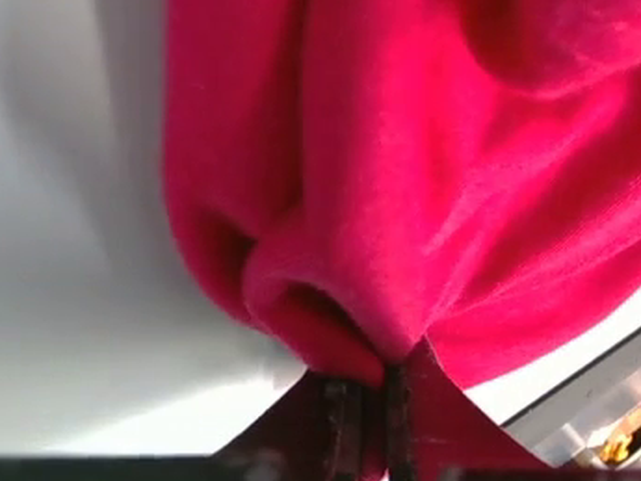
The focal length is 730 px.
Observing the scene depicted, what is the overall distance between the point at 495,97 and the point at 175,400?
7.7cm

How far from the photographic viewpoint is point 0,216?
0.258ft

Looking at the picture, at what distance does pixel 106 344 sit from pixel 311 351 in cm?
3.0

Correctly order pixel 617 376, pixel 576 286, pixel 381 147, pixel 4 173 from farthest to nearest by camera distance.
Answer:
pixel 617 376, pixel 576 286, pixel 381 147, pixel 4 173

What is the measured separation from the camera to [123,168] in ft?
0.27

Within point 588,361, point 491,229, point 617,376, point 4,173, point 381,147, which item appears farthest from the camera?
point 617,376

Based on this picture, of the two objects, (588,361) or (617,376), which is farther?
(617,376)

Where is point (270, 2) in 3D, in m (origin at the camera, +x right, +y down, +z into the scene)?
(-0.006, -0.028, 0.086)

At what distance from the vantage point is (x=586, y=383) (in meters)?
0.45

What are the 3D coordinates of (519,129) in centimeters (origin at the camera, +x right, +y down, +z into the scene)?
(3.4, -1.9, 12.3)

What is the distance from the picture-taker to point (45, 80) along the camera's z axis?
0.227ft

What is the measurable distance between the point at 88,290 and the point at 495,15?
6.6cm

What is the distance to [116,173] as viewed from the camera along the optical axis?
3.29 inches

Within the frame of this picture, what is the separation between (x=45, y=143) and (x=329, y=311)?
0.06 meters

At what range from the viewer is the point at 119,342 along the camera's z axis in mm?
109

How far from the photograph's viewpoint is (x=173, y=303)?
0.361 ft

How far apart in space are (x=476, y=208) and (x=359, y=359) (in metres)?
0.04

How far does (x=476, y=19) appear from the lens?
99 mm

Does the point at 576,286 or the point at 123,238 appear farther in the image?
the point at 576,286

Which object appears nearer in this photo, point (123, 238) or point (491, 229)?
point (123, 238)

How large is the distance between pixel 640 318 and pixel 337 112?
370 millimetres

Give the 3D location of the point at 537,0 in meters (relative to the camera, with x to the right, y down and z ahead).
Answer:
(0.029, -0.032, 0.094)

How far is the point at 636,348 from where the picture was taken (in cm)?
47.6
